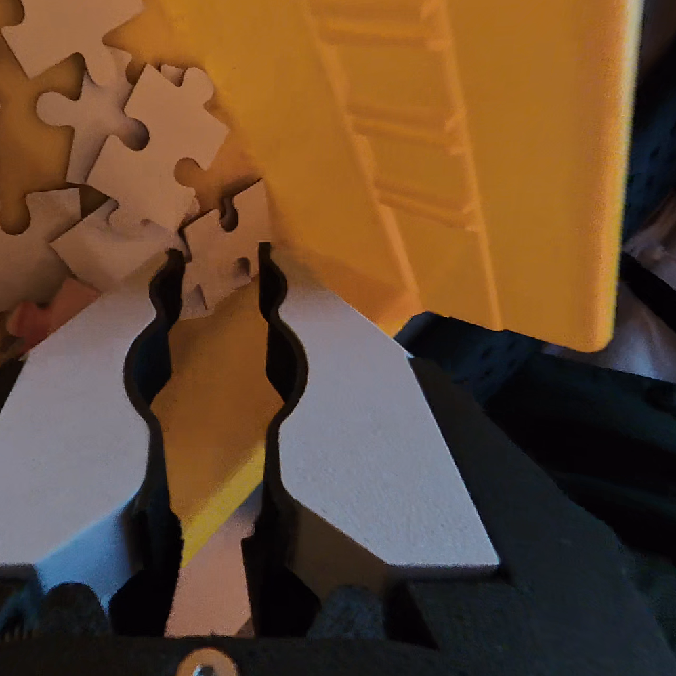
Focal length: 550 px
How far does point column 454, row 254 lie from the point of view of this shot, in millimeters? 145 millimeters.
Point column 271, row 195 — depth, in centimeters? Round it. 17 centimeters.
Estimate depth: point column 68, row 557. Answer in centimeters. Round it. 6 centimeters.
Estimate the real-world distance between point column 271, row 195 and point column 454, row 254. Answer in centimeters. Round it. 6 centimeters.
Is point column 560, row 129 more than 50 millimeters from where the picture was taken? Yes.
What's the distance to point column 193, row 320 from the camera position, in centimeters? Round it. 18 centimeters.
